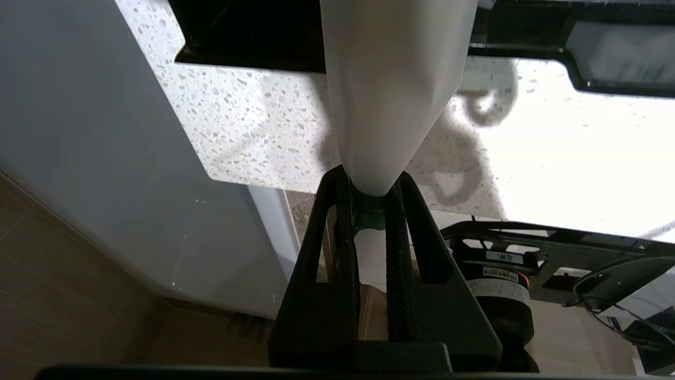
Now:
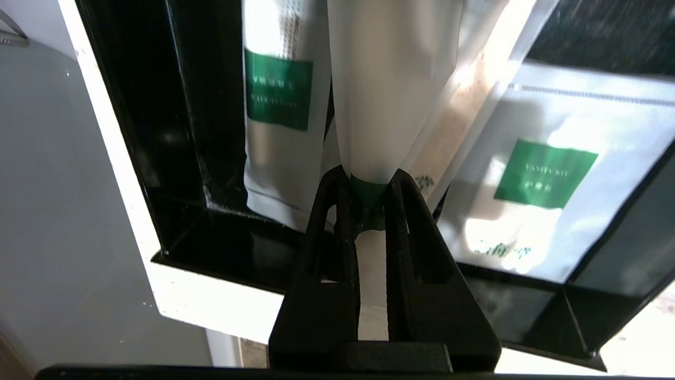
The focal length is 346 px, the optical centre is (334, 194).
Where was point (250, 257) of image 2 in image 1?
[314, 41]
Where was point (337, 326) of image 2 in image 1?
on the gripper
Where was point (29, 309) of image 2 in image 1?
[97, 213]
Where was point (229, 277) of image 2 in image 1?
[291, 67]
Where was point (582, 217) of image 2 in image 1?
out of view
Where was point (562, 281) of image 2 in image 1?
out of view
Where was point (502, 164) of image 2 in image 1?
out of view
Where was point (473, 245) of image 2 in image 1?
out of view
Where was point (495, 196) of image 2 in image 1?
out of view
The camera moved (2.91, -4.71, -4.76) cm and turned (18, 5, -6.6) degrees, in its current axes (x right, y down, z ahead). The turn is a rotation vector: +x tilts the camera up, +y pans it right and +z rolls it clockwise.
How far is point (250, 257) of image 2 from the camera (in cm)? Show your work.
In image 1: (314, 41)
Lens distortion: small
Without the rotation = (314, 41) rotated by (-18, -5, 6.6) degrees = (297, 155)
Disparity in y = 155 - 257 = -102 px
Pixels from centre = 155 - 194 = -39 px
Depth = (focal length * move down - pixels from centre * move ahead) / disparity = (346 * (-4.71) - (-39) * (-4.76)) / (-102) = (-1629.66 - 185.64) / (-102) = -1815.3 / (-102) = 17.8 cm
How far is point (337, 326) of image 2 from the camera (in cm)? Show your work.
In image 1: it moves with the camera, so can't triangulate
Depth: about 7.6 cm
